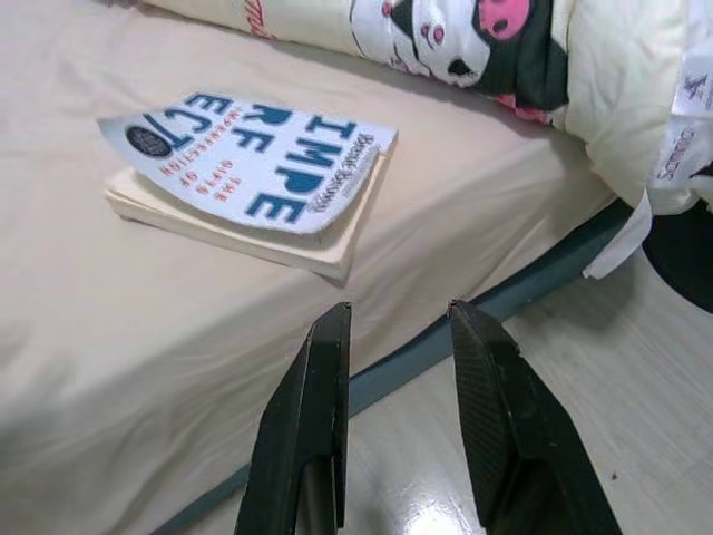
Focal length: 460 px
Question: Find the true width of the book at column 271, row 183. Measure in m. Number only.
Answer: 0.202

